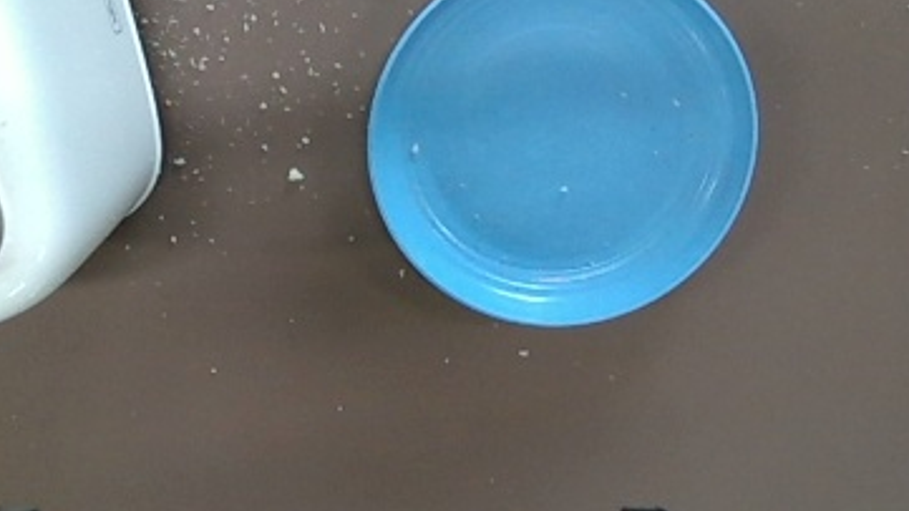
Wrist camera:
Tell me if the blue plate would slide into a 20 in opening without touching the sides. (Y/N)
Y

